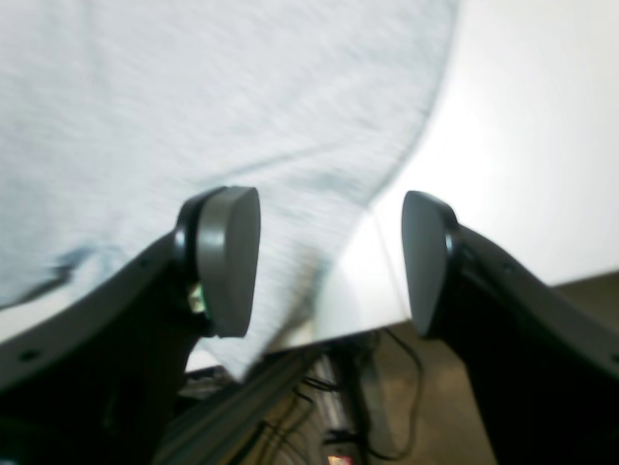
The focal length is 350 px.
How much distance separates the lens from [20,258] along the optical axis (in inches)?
10.36

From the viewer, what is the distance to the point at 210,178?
0.210 m

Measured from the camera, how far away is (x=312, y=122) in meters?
0.188

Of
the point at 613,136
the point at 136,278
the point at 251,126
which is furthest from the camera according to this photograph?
the point at 251,126

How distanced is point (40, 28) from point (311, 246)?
243 millimetres

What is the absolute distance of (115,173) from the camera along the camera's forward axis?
233 millimetres

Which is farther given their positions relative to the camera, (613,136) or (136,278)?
(613,136)

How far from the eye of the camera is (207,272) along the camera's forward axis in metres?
0.084

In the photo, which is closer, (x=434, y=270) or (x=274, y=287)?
(x=434, y=270)

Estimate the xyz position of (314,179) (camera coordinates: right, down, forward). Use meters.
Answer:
(0.003, -0.028, 0.188)

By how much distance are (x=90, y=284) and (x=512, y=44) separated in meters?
0.281

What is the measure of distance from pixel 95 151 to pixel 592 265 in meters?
0.287

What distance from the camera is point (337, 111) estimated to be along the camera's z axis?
18.4cm

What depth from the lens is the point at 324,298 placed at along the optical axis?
191 mm

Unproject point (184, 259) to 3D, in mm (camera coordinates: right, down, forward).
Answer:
(-28, 6, 82)

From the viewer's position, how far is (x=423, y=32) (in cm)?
16.9

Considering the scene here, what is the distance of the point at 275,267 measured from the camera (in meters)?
0.196

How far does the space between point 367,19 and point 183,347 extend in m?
0.173

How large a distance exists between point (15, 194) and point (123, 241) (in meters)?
0.102

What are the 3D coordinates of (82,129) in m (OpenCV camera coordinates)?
(-0.150, -0.068, 0.241)

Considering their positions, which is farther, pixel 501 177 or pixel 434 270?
pixel 501 177

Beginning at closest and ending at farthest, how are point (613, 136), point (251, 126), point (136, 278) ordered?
1. point (136, 278)
2. point (613, 136)
3. point (251, 126)
